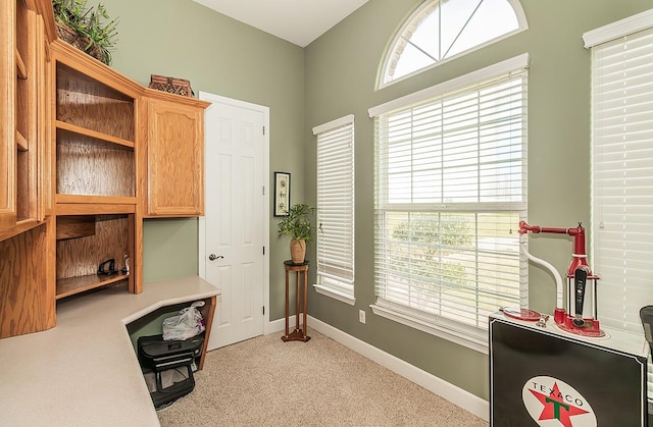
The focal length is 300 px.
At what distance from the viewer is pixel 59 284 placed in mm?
2045

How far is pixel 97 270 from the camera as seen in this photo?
7.80ft

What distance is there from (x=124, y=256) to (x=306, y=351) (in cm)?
186

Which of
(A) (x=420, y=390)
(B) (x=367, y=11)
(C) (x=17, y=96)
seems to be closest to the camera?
(C) (x=17, y=96)

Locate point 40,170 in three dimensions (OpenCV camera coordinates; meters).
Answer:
(-1.12, -0.17, 1.19)

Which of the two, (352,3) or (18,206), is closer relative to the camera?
(18,206)

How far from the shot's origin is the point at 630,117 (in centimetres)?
150

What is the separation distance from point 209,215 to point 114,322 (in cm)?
139

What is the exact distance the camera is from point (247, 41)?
3281 millimetres

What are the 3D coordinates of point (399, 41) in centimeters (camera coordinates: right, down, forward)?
(64, -152, 267)

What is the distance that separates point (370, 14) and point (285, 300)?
3.10m

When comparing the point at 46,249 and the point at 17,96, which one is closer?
the point at 17,96

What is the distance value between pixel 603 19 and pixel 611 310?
1.49 m

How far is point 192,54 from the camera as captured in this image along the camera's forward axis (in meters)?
2.91

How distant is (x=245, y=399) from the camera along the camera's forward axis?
2.25 m

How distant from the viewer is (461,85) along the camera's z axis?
6.97 feet

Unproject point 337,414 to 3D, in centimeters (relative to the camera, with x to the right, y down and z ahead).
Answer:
(7, 139, 209)

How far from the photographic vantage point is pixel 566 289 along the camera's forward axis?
5.45 feet

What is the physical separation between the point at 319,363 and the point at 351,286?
776mm

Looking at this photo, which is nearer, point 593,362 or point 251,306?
point 593,362

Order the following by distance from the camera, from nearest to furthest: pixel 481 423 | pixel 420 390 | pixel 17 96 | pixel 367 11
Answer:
pixel 17 96 → pixel 481 423 → pixel 420 390 → pixel 367 11

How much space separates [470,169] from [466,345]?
1234mm

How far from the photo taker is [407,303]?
2.56 meters
